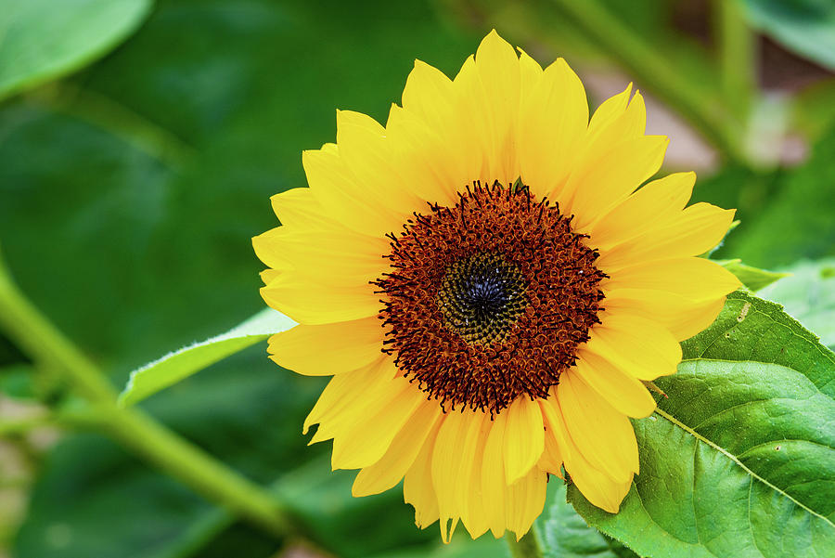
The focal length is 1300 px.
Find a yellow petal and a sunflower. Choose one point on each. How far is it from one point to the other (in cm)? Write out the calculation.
Yellow petal: pixel (499, 104), depth ≈ 37.1 cm
Sunflower: pixel (491, 287), depth ≈ 39.2 cm
Gap in the image plane ≈ 5.3 cm
Depth gap = 39.2 - 37.1 = 2.1 cm
Total distance = √(gap in the image plane² + depth gap²) = √(5.3² + 2.1²) = 5.7 cm
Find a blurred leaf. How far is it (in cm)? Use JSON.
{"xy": [200, 355], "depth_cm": 38.8}
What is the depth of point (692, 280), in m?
0.352
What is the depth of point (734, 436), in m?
0.361
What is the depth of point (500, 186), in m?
0.384
